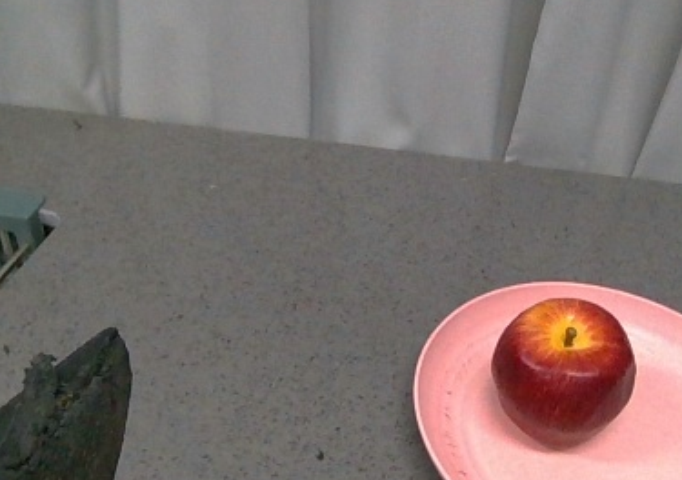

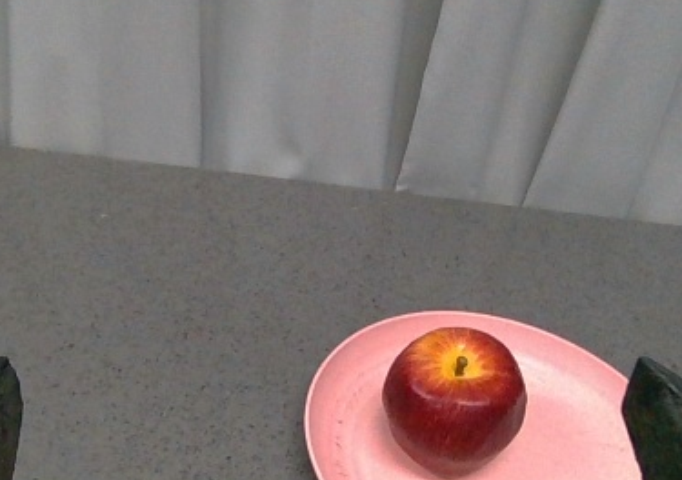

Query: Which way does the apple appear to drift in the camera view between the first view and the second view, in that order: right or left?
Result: left
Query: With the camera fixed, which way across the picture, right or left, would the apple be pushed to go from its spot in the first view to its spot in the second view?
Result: left
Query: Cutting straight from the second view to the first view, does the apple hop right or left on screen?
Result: right
